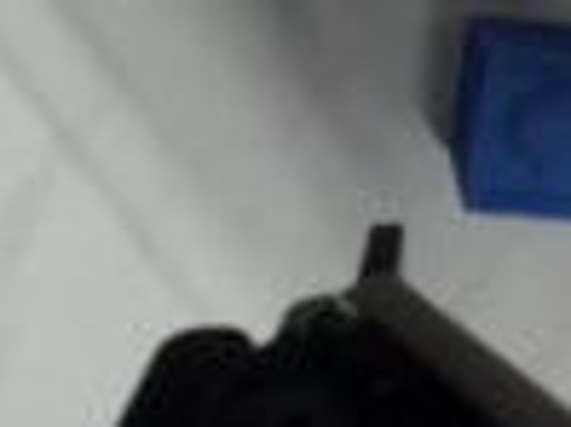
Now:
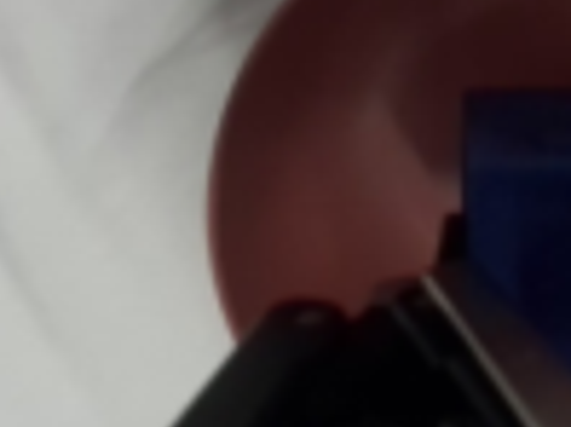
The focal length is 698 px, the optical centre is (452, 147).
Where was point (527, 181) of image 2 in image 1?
moved
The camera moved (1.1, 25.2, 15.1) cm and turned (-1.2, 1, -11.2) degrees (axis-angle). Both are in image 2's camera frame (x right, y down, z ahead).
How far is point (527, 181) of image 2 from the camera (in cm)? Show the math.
Same point in image 1: it moved, so can't triangulate
Estimated depth ~ 11.6 cm
